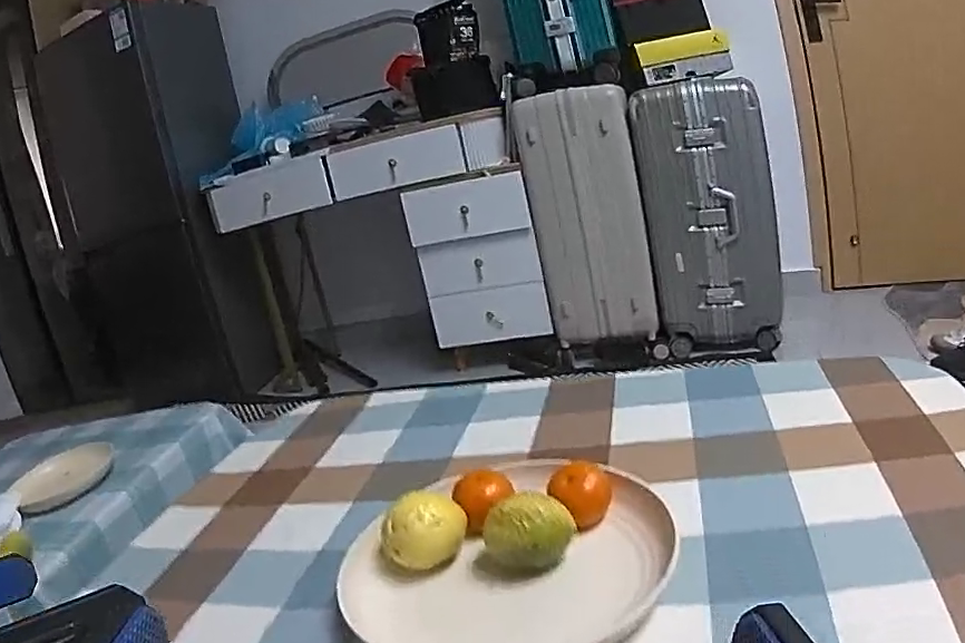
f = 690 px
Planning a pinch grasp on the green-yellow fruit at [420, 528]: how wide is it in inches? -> 2 inches
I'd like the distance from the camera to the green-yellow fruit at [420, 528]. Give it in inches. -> 16 inches
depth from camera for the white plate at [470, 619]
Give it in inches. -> 15 inches
